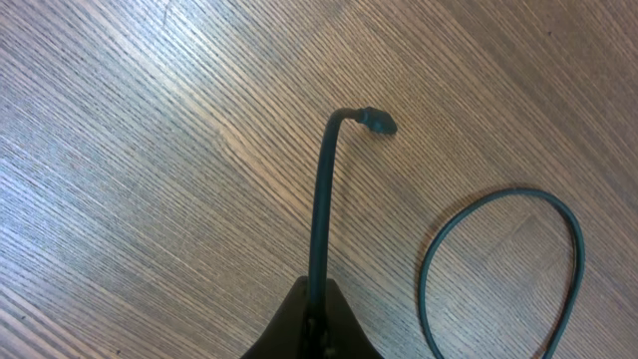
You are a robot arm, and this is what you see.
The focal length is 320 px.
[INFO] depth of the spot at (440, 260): 191 mm
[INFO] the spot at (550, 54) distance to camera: 183 mm
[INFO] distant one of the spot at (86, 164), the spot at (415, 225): The spot at (415, 225)
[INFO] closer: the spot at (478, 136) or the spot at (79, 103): The spot at (79, 103)
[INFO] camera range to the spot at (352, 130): 173 mm
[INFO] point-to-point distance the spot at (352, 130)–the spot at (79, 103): 134 mm
